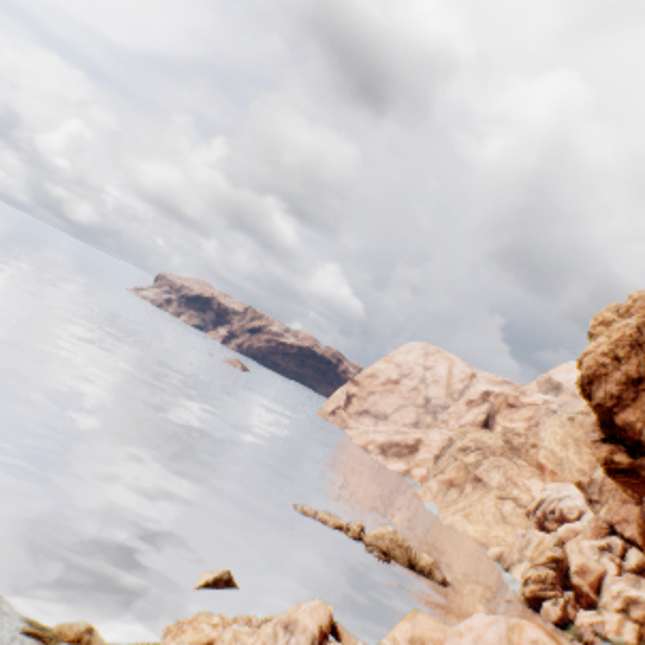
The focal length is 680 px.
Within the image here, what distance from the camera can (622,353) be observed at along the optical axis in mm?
53743

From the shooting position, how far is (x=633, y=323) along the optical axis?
178 ft

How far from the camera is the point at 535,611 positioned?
76548 mm

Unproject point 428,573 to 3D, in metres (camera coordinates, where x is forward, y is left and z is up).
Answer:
(68.59, -10.72, -25.31)

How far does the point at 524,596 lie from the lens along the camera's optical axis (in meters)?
77.6

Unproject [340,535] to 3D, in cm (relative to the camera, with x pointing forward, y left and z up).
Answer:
(6858, -191, -2141)

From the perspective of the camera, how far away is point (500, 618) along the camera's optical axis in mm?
25056

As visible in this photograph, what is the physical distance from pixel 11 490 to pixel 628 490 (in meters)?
48.1

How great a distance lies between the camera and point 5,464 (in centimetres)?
4544

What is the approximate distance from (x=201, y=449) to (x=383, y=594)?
27.1m

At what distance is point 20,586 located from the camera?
107ft

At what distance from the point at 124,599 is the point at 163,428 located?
40.6 metres

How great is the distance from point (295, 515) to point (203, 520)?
51.9 ft

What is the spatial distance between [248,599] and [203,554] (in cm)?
519

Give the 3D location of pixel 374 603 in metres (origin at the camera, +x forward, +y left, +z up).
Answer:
(54.02, -4.21, -22.27)

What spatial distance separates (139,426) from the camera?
7179cm

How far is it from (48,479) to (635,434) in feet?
139

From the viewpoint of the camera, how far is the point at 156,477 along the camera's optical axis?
5819 centimetres
